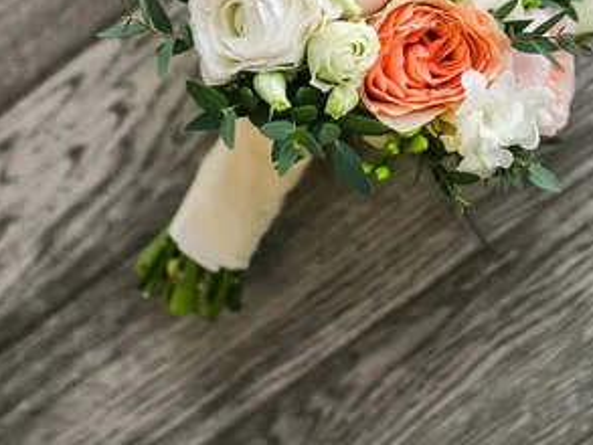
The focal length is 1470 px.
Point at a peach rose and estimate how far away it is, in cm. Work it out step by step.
Location: (430, 55)
Opposite edges: (373, 112), (476, 9)
Size in pixels = √((476 − 373)² + (112 − 9)²) = 146 px
True size ≈ 7.3 cm
Distance = focal length × true size / size in pixels = 1470 × 7.3 / 146 = 73.5 cm
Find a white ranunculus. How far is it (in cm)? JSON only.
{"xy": [253, 13], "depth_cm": 71.3}
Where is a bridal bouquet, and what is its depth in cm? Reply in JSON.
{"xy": [357, 3], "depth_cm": 72.9}
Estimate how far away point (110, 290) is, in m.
1.011
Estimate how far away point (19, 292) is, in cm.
101.3
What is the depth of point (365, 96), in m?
0.735
